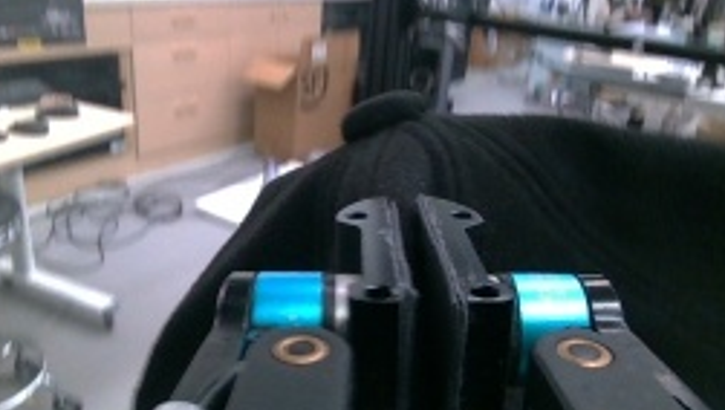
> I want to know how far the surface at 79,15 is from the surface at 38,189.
approx. 3.5ft
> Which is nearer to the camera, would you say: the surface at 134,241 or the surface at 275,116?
the surface at 134,241
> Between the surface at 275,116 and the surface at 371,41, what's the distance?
approx. 5.9ft
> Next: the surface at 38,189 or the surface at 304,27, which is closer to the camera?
the surface at 38,189
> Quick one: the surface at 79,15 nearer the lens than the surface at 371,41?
nope
